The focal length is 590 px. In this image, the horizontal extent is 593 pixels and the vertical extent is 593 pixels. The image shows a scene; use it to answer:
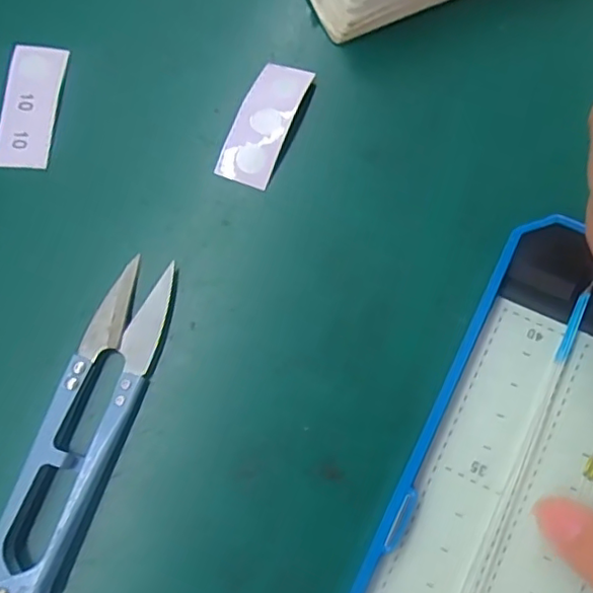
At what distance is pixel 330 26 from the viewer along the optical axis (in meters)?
0.21

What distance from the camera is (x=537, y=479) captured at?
158mm

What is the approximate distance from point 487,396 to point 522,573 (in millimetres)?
48

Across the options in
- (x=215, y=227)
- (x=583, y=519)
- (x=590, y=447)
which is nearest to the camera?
(x=583, y=519)

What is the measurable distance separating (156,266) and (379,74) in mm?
102

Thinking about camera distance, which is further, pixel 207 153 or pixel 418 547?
pixel 207 153

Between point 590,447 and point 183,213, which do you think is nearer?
point 590,447

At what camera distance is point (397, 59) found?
0.698ft

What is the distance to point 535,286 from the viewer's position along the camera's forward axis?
0.17m

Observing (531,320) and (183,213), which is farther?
(183,213)

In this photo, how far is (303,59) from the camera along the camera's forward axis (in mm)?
213

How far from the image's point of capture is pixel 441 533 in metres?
0.16

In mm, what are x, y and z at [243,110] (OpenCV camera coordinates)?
(-17, -62, 203)

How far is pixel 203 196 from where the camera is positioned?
0.646 feet

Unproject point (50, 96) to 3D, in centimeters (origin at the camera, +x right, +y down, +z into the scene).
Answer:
(-8.4, -6.8, 21.2)

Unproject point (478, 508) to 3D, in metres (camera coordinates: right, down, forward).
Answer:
(0.050, 0.058, 0.157)

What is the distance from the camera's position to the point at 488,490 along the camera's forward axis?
0.16 m

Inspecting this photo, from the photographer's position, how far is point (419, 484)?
160 millimetres

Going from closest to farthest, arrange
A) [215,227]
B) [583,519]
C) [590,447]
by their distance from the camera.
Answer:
[583,519] → [590,447] → [215,227]

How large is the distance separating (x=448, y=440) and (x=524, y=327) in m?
0.04

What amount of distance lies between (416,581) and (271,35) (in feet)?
0.61

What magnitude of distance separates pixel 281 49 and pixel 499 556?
7.08 inches
